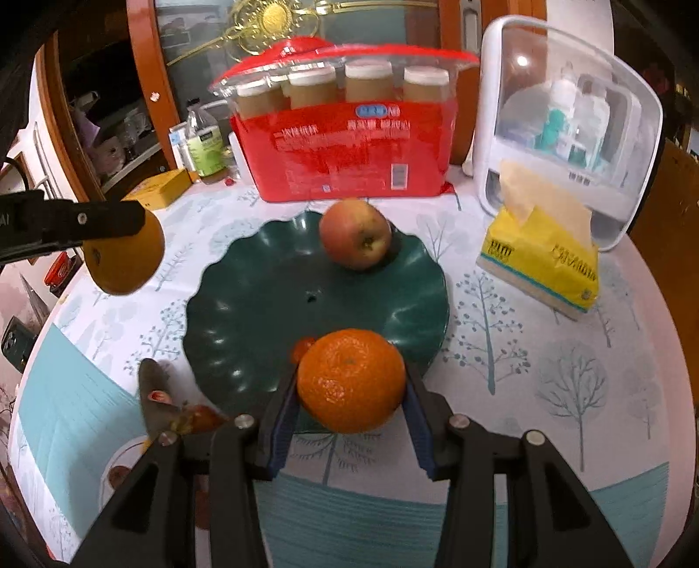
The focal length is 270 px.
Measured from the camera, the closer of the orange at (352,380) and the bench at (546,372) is the orange.
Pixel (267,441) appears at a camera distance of 70 millimeters.
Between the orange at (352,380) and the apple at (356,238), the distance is 155 millimeters.
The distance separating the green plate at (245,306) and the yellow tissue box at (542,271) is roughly 298 millimeters.
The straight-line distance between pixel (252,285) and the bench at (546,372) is 302 millimeters.
